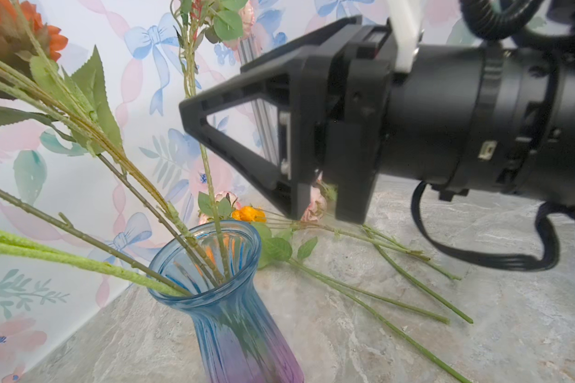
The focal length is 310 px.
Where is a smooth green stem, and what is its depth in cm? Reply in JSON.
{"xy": [383, 253], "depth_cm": 53.7}
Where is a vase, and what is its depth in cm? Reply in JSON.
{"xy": [254, 372], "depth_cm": 29.6}
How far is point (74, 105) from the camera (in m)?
0.24
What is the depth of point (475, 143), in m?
0.12
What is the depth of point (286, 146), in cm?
14.3
